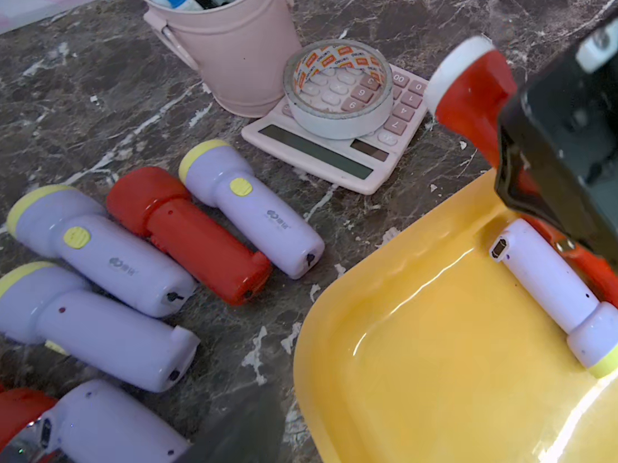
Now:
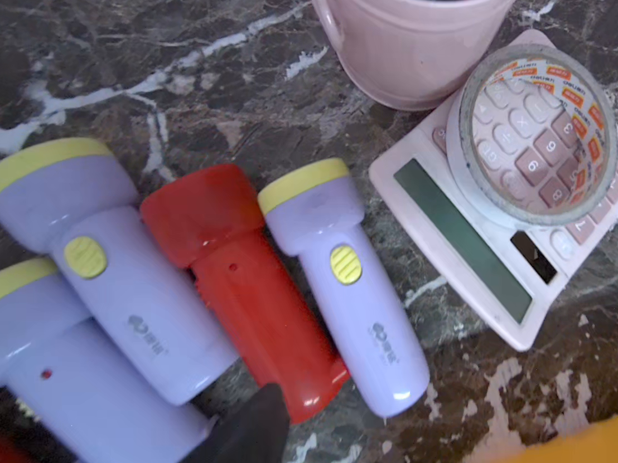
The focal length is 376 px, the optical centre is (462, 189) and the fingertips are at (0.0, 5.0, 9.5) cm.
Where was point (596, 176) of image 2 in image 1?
[382, 87]
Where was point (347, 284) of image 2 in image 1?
[244, 196]
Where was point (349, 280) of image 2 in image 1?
[244, 193]
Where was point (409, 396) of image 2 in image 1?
[307, 251]
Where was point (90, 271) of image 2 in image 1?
[80, 243]
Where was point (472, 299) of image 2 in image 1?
[324, 172]
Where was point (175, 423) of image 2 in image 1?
[153, 329]
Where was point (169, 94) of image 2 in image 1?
[117, 162]
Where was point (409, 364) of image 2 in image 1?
[300, 229]
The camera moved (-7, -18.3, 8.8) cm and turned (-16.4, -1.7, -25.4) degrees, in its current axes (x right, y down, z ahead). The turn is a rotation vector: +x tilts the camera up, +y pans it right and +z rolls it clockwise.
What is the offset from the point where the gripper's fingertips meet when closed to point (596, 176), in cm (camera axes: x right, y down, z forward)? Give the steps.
Match in image 1: (382, 87)
Lens distortion: small
Corrected for the turn = (382, 87) rotated by (16.4, 1.7, 25.4) degrees = (467, -65)
Parallax in y = -65 - 176 = -241 px
Pixels from centre = -65 - 189 = -254 px
Depth = (focal length * move down - pixels from centre * move ahead) / parallax = (376 * (-18.3) - (-254) * 8.8) / (-241) = (-6880.8 - (-2235.2)) / (-241) = -4645.6 / (-241) = 19.3 cm
Right of the camera = (x - centre x) * depth / focal length = (596 - 462) * 19.3 / 376 = 6.9 cm
Down from the camera = (y - centre y) * depth / focal length = (176 - 189) * 19.3 / 376 = -0.7 cm
Offset = (right, down, depth) - fingertips = (6.9, -0.7, 19.3) - (0.0, 5.0, 9.5) = (6.9, -5.7, 9.8) cm
Between the fingers? no
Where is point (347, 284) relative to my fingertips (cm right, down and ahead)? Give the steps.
Match in image 1: (244, 196)
Lens distortion: small
Corrected for the turn = (244, 196) rotated by (16.4, 1.7, 25.4) degrees = (286, -9)
Parallax in y = -9 - 284 = -293 px
Pixels from centre = -9 - 189 = -198 px
Depth = (focal length * move down - pixels from centre * move ahead) / parallax = (376 * (-18.3) - (-198) * 8.8) / (-293) = (-6880.8 - (-1742.4)) / (-293) = -5138.4 / (-293) = 17.5 cm
Right of the camera ~ -5.4 cm
Down from the camera ~ 4.2 cm
Offset = (right, down, depth) - fingertips = (-5.4, 4.2, 17.5) - (0.0, 5.0, 9.5) = (-5.4, -0.8, 8.0) cm
Between the fingers? no
